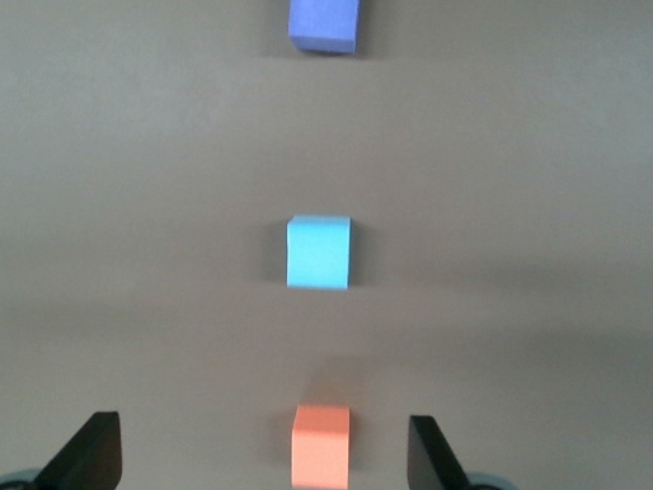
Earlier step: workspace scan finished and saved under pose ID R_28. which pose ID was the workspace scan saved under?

R_28

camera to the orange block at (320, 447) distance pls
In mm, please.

Approx. 514 millimetres.

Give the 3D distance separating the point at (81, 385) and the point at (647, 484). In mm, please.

Approx. 664 millimetres.

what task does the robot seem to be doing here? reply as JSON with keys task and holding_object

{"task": "likely picking up or arranging small coloured blocks", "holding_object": false}

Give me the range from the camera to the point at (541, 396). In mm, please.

Approx. 551 millimetres.

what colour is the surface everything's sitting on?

Greyish brown

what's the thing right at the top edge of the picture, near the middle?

It's a blue block, partly cut off by the top edge.

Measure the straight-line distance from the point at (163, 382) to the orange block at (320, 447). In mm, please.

Approx. 204 millimetres.

